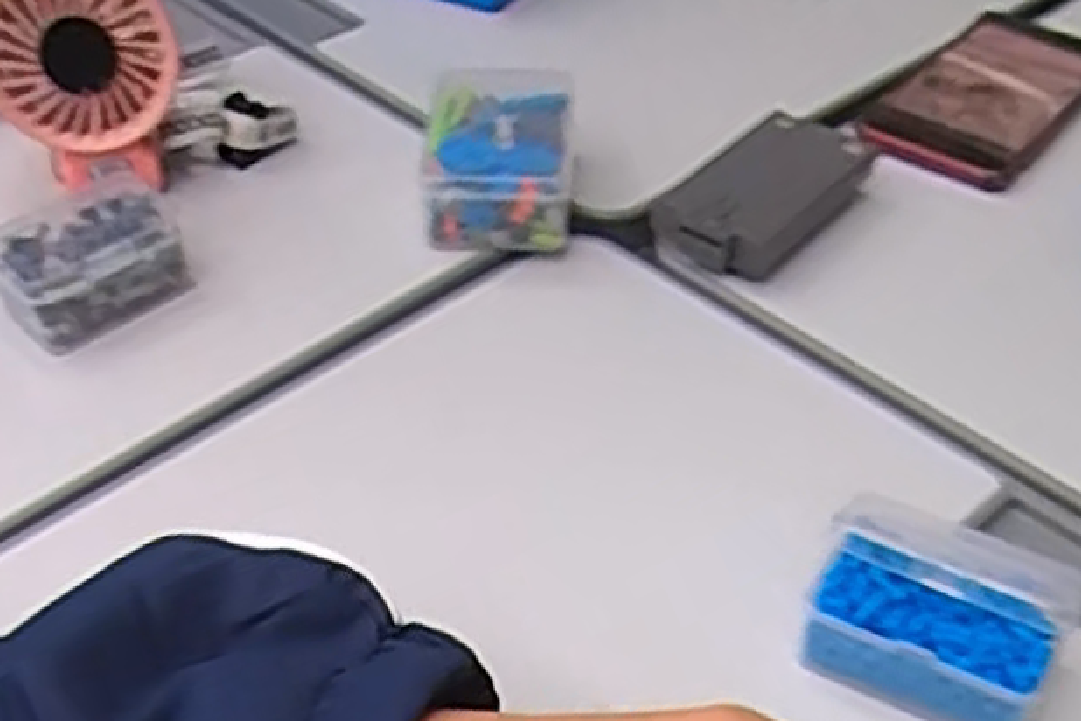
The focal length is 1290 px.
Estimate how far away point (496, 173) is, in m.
0.558
